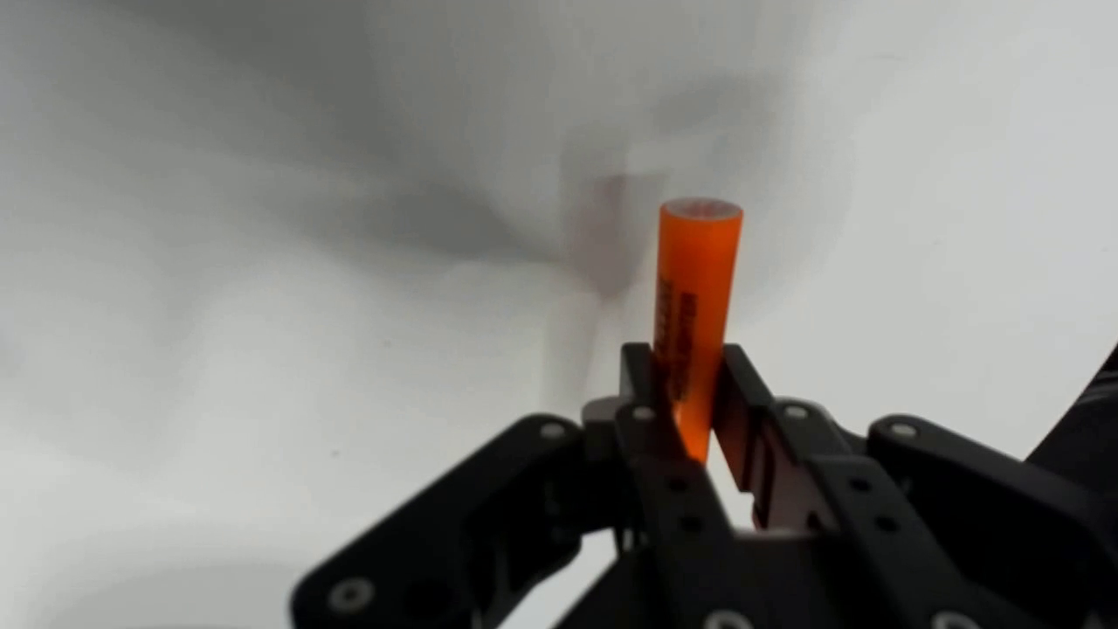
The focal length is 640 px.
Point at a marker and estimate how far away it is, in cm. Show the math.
Pixel: (699, 279)
Edges: (655, 323), (724, 333)
Span in pixels = √((724 − 655)² + (333 − 323)²) = 70 px
Physical span ≈ 1.6 cm
Distance from the camera = focal length × physical span ÷ span in pixels = 640 × 1.6 ÷ 70 = 14.6 cm
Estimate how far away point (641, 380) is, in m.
0.146
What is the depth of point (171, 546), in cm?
23.5
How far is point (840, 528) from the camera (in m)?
0.089
